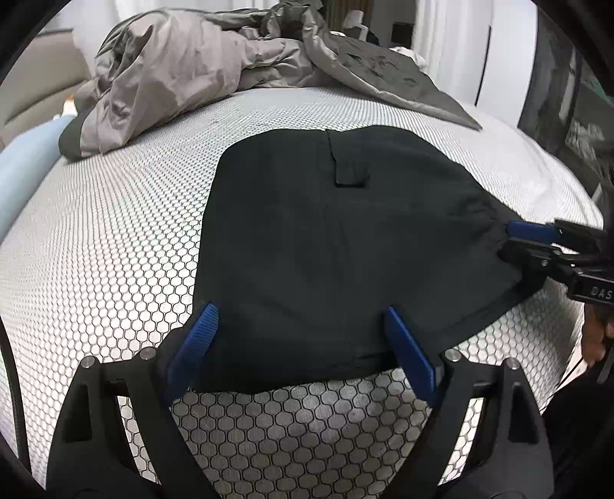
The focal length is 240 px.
<question>Distance from camera to the spot at pixel x=354, y=426: does it exceed 2 inches? Answer in JSON.</question>
<answer>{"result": true}</answer>
<question>Is the camera closer to the spot at pixel x=457, y=182 than to the spot at pixel x=410, y=355? Answer in JSON.</question>
<answer>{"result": false}</answer>
<question>Order the spot at pixel x=281, y=237 and the spot at pixel x=263, y=180 by distance to the camera: which is closest? Answer in JSON.</question>
<answer>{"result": "spot at pixel x=281, y=237"}</answer>
<question>Depth reading at the spot at pixel x=368, y=192? Answer in inches. Answer in JSON.</question>
<answer>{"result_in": 6.8}</answer>
<question>Distance from the spot at pixel x=281, y=237 to the spot at pixel x=368, y=192? Answer in inches. Answer in JSON.</question>
<answer>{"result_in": 3.0}</answer>
<question>From where this photo was taken, how far away is the spot at pixel x=248, y=327? Answer in inches. Answer in JSON.</question>
<answer>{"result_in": 4.3}</answer>
